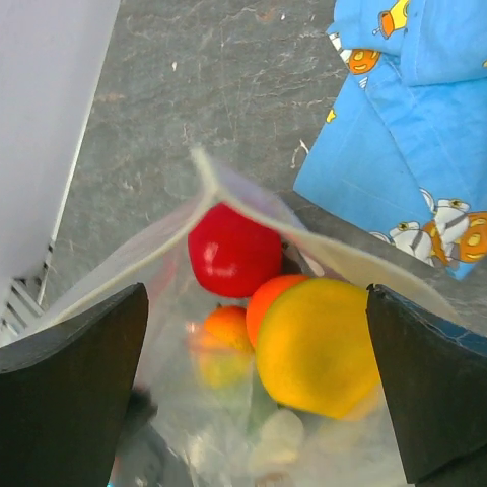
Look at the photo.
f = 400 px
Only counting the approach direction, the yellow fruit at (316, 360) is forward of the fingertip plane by 5 mm.
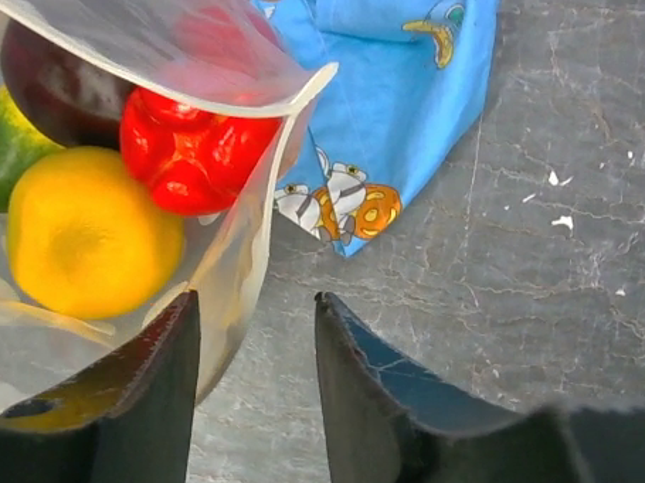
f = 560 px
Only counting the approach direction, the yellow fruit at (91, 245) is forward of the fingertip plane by 55 mm.
